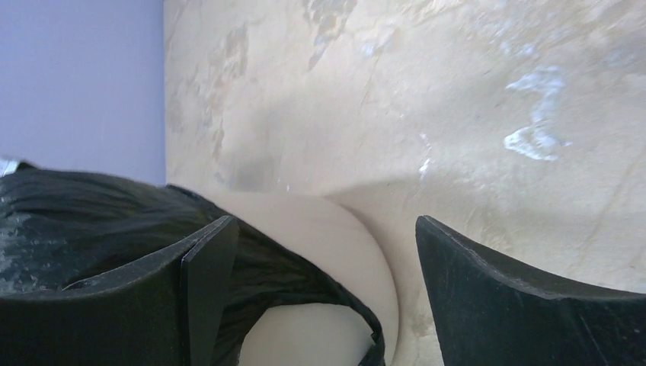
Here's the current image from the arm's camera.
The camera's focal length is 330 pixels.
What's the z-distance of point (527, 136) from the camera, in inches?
8.4 inches
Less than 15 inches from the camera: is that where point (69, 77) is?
no
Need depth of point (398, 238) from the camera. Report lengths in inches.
11.4 inches
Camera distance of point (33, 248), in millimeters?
140 millimeters
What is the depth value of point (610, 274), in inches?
7.2 inches
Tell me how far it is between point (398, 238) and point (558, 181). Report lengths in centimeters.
12.9 centimeters
